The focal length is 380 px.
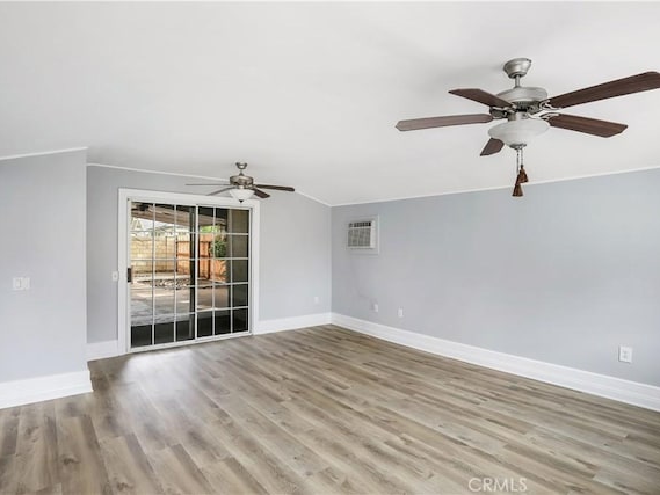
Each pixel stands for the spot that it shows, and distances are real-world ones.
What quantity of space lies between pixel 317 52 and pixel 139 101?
4.58 ft

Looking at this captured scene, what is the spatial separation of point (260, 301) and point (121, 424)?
3.15 metres

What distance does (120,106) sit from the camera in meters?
2.69

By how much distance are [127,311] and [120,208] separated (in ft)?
4.37

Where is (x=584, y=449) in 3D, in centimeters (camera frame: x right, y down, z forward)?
(178, 142, 263)

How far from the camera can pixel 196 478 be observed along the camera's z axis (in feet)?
7.52

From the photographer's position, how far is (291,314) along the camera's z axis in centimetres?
638

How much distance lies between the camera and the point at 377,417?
312 cm

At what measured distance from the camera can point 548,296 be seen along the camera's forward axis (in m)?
3.96

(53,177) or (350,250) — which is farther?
(350,250)

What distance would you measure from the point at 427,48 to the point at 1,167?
146 inches

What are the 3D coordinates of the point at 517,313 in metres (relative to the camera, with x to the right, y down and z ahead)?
(2.11, 0.74, 4.20)

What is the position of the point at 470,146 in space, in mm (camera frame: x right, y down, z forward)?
(1329, -955, 3554)

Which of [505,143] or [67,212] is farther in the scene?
[67,212]

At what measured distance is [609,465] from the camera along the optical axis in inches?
96.2

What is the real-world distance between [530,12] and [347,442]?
2.78m

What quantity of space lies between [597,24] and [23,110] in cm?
334

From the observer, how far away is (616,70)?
2.11 m

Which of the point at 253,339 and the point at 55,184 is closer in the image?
the point at 55,184

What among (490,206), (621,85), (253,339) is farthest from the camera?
(253,339)

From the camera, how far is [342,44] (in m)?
1.95

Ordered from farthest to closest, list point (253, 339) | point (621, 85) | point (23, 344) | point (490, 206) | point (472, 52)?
point (253, 339), point (490, 206), point (23, 344), point (472, 52), point (621, 85)

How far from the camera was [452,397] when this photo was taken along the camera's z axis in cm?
355
